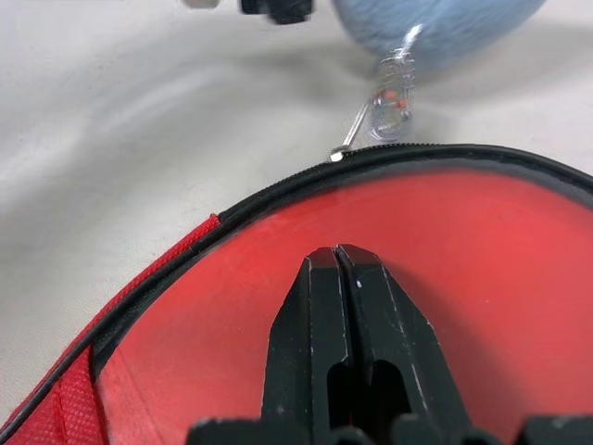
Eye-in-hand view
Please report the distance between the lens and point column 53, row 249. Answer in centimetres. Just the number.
14.7

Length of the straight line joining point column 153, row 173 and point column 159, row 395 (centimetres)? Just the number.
10.1

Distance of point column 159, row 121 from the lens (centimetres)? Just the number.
18.4

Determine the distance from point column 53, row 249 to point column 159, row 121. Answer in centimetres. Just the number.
7.8

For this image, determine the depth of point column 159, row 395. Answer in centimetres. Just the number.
9.3

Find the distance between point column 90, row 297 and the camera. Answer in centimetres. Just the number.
13.2

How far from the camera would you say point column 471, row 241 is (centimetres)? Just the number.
10.5

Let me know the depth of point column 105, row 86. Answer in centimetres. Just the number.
21.0

